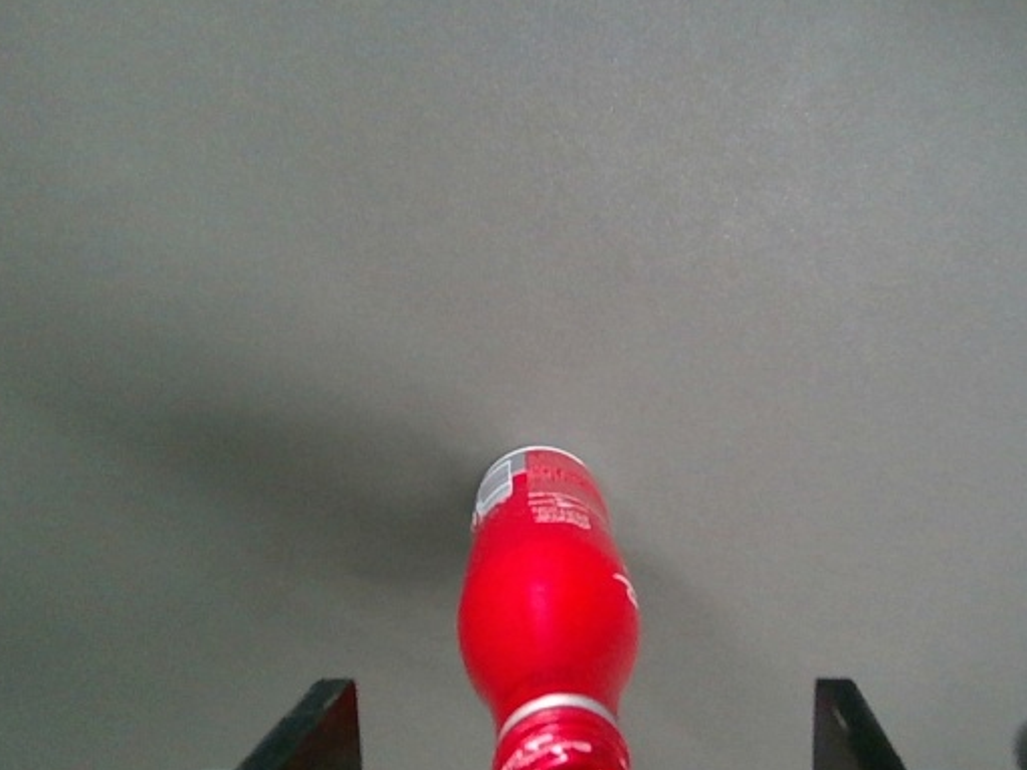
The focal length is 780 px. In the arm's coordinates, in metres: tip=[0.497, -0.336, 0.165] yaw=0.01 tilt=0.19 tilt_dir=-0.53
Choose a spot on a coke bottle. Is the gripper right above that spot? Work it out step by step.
Coke bottle: at (547, 652)
Spot straight below the gripper: (577, 693)
Offset right in the picture: about -0.005 m
Offset up in the picture: about -0.001 m
Picture right, in the arm's axes = (cos(yaw), sin(yaw)) = (cos(0.01), sin(0.01)) = (1.000, 0.010)
Picture up, in the arm's axes = (-sin(yaw), cos(yaw)) = (-0.010, 1.000)
Move = offset right * picture right + offset up * picture up = -0.005 * (1.000, 0.010) + (-0.001) * (-0.010, 1.000) = (-0.005, -0.001) m
New position = tip + move = (0.497, -0.336) + (-0.005, -0.001) = (0.492, -0.337) m
Distance to move = sqrt((-0.005)^2 + (-0.001)^2) = 0.005 m
Lined up (within 0.02 m)? 0.005 < 0.02, so yes
